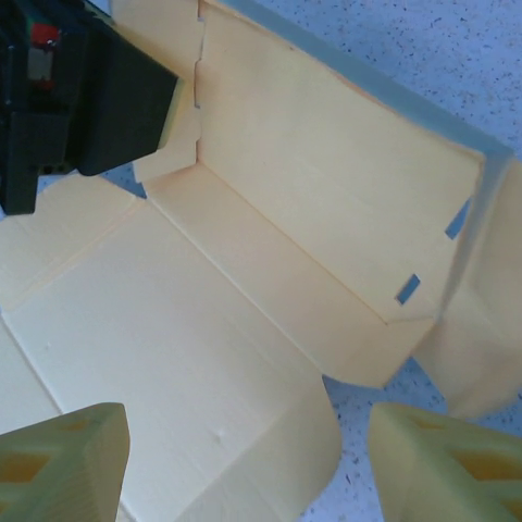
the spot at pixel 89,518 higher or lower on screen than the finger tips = Lower
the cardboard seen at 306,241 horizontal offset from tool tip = Right: 0.031m
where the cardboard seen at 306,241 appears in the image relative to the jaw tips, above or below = Above
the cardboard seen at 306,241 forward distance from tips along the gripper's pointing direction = 0.132m
